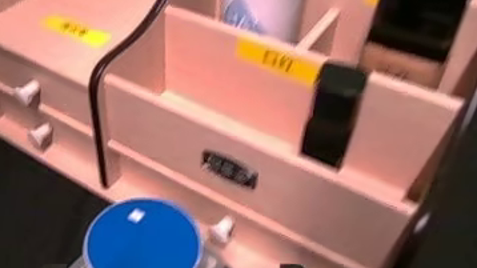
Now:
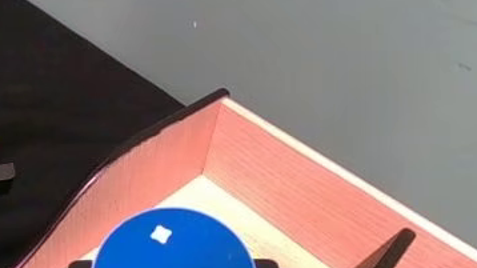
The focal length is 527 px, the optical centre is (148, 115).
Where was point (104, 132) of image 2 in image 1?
out of view
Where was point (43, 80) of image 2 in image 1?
out of view
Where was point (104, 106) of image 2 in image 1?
out of view
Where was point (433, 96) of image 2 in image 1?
out of view
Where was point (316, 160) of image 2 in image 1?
out of view
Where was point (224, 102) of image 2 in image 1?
out of view
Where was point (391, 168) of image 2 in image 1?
out of view
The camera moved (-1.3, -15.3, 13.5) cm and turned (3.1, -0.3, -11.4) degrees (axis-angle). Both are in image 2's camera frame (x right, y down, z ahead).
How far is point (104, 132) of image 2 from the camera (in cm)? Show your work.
In image 1: out of view, so can't triangulate
Depth by eye ≈ 45.2 cm
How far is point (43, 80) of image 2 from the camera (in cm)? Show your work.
In image 1: out of view, so can't triangulate
Depth by eye ≈ 50.1 cm
